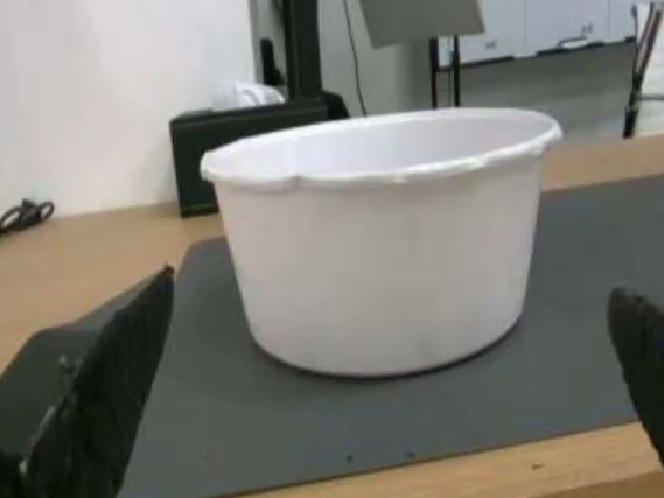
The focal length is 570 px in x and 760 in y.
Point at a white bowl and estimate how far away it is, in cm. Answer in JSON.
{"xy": [382, 233], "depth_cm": 28.5}
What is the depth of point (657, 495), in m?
0.25
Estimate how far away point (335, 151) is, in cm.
47.7
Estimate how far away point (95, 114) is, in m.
0.81
